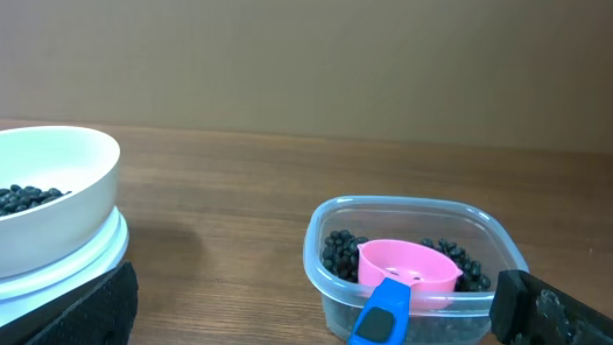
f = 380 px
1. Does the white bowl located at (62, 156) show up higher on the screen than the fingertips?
yes
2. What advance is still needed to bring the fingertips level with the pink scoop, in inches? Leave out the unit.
7.0
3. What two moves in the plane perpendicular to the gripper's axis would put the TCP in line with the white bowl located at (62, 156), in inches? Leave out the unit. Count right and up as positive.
(-10.3, -3.6)
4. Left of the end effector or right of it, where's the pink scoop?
right
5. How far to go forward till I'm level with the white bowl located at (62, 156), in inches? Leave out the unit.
10.4
